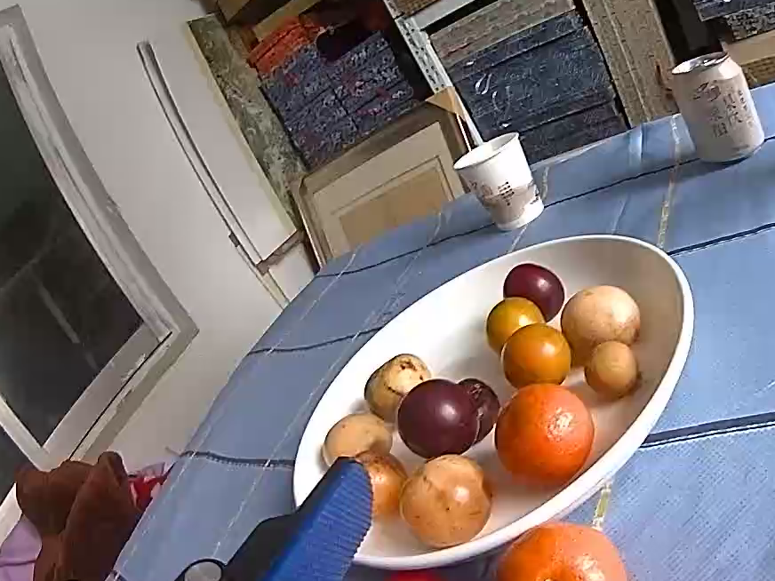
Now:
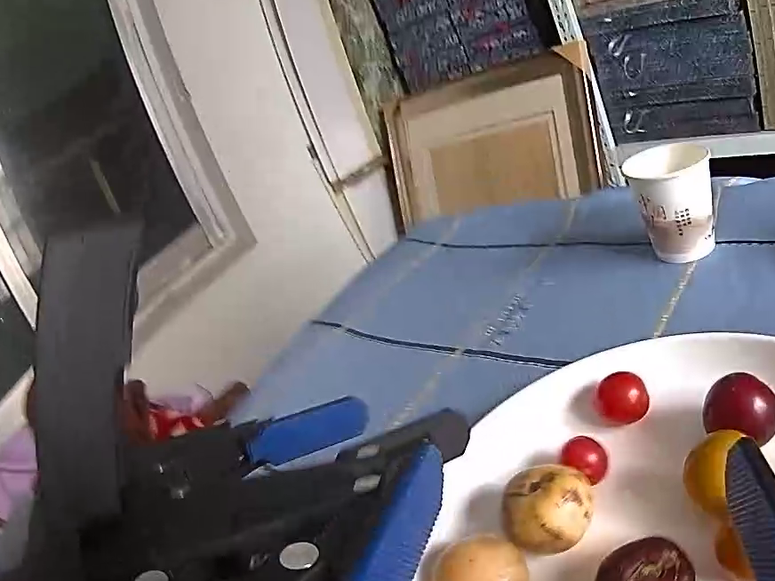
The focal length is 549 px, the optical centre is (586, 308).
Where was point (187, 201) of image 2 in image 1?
[131, 304]
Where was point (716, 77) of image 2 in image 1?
[576, 91]
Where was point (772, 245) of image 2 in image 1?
[588, 194]
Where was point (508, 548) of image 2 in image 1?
[371, 416]
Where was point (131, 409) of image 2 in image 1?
[111, 472]
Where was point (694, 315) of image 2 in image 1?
hidden
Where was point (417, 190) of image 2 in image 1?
[335, 257]
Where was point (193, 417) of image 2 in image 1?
[166, 475]
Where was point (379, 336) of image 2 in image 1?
[299, 346]
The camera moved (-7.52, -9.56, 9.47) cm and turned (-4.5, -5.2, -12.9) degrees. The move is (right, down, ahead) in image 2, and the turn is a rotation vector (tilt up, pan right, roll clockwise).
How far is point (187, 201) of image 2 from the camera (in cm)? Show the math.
In image 1: (131, 304)
Lens distortion: too large to triangulate
Depth by eye ≈ 110.5 cm
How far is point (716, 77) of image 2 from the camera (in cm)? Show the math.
In image 1: (576, 91)
Lens distortion: too large to triangulate
Depth by eye ≈ 117.9 cm
